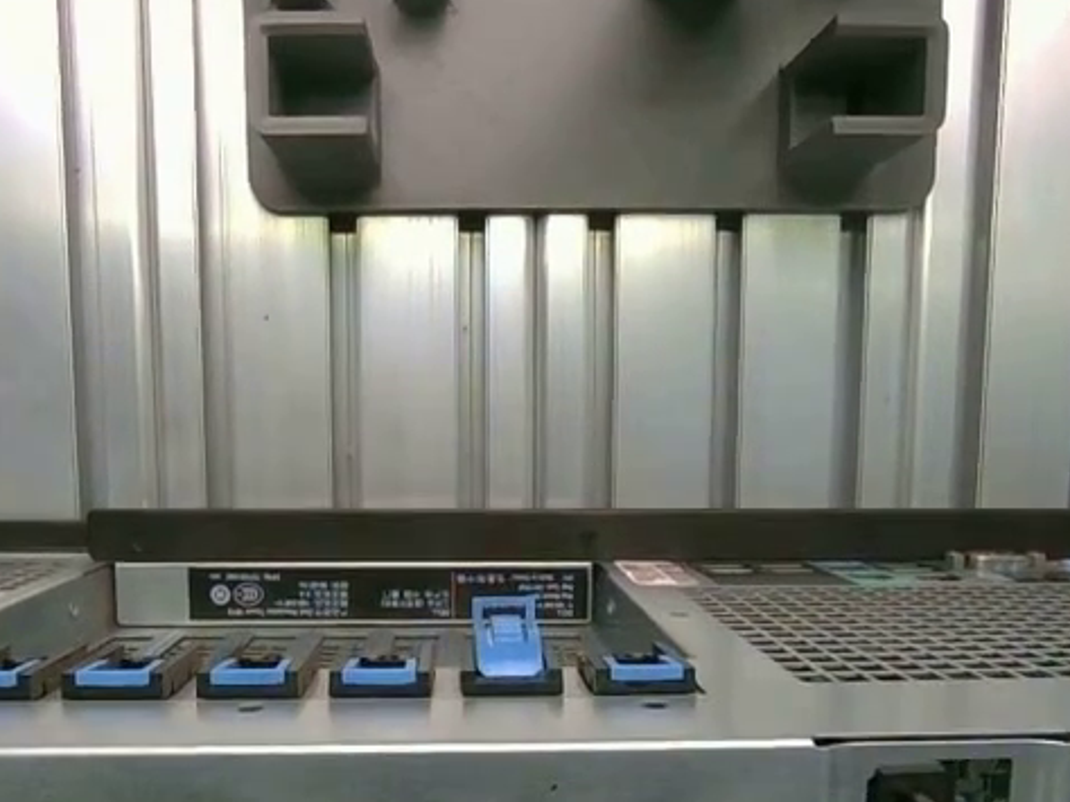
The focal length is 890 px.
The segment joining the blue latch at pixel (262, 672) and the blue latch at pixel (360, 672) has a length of 1.5 centimeters.
